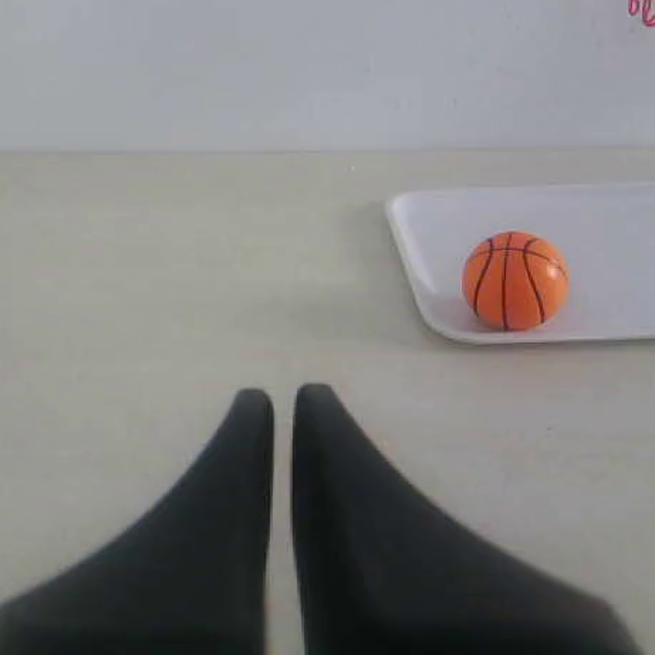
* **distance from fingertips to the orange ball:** 310mm.
